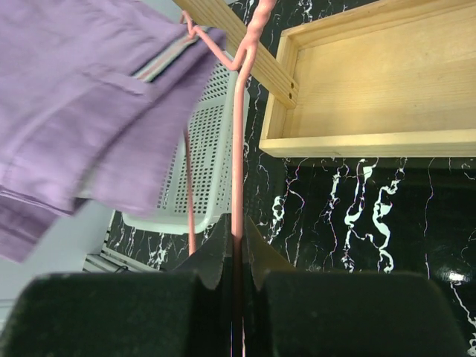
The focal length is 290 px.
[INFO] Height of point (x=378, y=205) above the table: 0 cm
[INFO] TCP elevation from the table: 32 cm
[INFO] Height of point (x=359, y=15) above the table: 4 cm
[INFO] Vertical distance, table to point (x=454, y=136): 5 cm
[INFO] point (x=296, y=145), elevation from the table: 5 cm
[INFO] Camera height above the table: 44 cm
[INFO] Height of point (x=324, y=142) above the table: 5 cm
